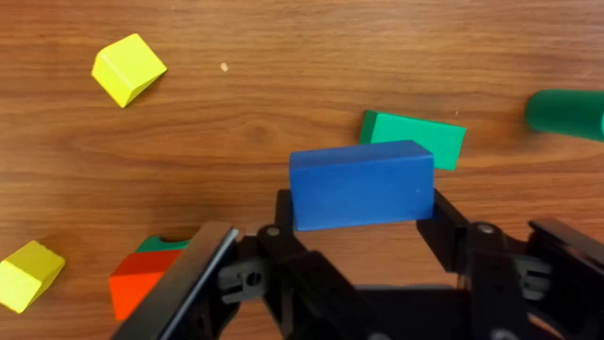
**The blue block at (362, 191) is how far from the green cylinder at (563, 113)? Use a full sentence.**
The 3D distance between the green cylinder at (563, 113) and the blue block at (362, 191) comes to 0.166 meters.

**Need the farther of pixel (186, 223) and the blue block at (362, 191) from the camera. Use a full sentence.**
Of the two, pixel (186, 223) and the blue block at (362, 191), the farther is pixel (186, 223).

**Pixel (234, 172) is how far from the camera? Use a full sentence.**
Pixel (234, 172) sits 0.262 meters from the camera.

**Need depth of the green cylinder at (563, 113) from the camera. Use a full sentence.**
The distance between the lens and the green cylinder at (563, 113) is 0.227 meters.

**dist pixel (186, 223) to the green block at (418, 130)? Use a full sentence.**
The distance of pixel (186, 223) from the green block at (418, 130) is about 0.185 meters.

**Not the pixel distance, the real one: how far is pixel (234, 172) from pixel (163, 97)? Use a full sentence.**
In the real scene, pixel (234, 172) and pixel (163, 97) are separated by 0.073 meters, point to point.

**how far is it pixel (273, 53) to pixel (433, 319)
Use a full sentence.**
Between pixel (273, 53) and pixel (433, 319), the distance is 0.206 meters.

